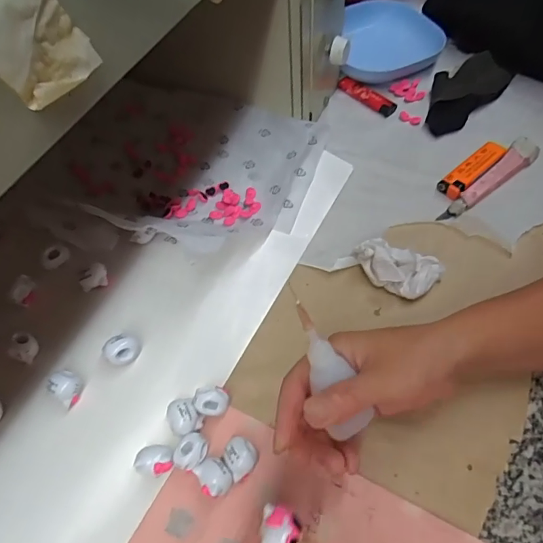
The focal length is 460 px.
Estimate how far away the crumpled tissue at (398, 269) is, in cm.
39.8
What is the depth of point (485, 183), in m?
0.438
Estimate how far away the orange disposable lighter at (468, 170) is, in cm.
45.4
